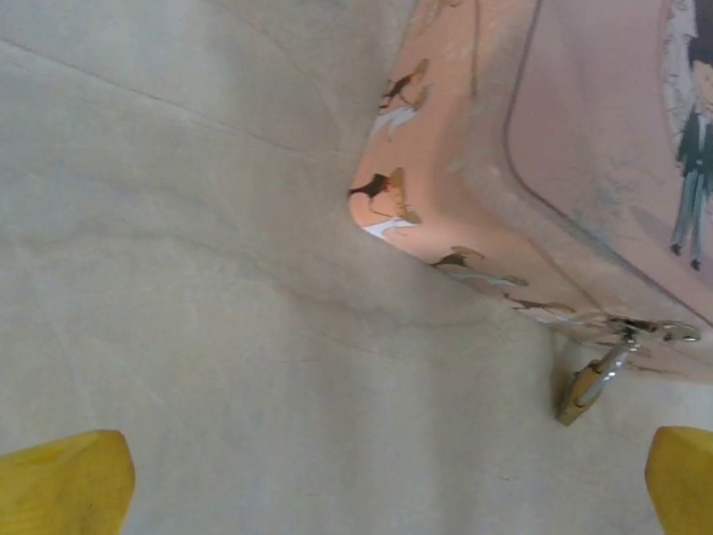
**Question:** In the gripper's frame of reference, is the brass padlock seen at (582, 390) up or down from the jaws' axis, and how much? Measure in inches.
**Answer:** down: 3.6

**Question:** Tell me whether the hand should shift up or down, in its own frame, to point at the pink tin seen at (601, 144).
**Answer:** up

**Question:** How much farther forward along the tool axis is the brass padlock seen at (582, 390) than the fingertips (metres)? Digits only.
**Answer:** 0.128

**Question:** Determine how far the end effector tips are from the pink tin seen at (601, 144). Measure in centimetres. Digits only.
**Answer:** 12.3

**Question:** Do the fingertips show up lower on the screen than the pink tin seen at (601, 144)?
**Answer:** yes

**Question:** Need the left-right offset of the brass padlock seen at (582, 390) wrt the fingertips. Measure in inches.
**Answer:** right: 3.8

